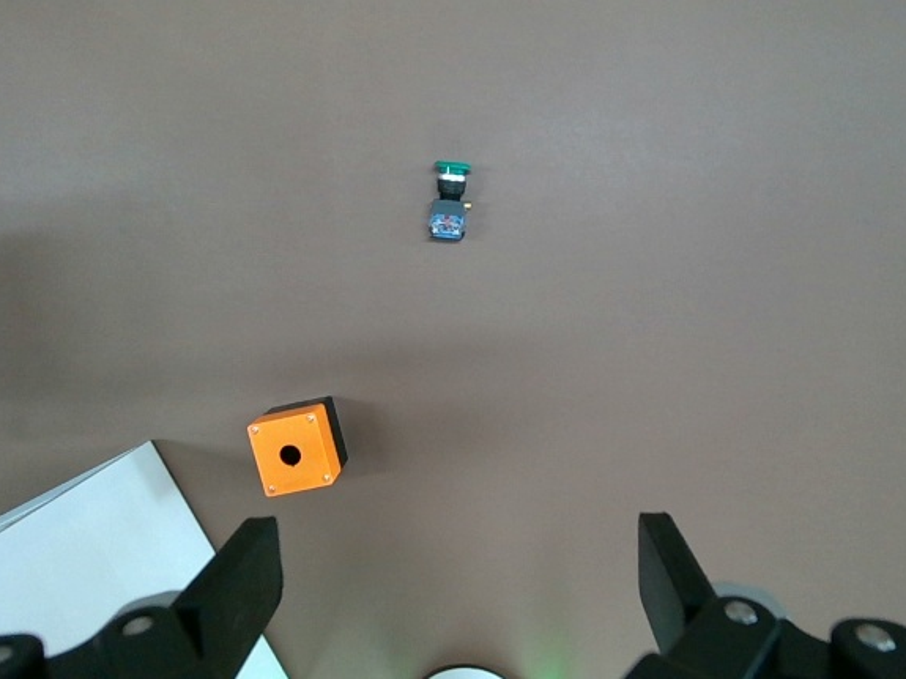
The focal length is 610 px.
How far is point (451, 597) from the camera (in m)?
0.70
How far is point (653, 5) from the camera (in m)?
0.61
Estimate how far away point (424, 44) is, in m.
0.62
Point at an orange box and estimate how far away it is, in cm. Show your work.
Position in the image: (298, 446)
Edges: (256, 456), (341, 437)
Span in pixels = √((341 − 256)² + (456 − 437)²) = 87 px
True span ≈ 8.5 cm
Depth = focal length × true span / span in pixels = 610 × 8.5 / 87 = 59.6 cm
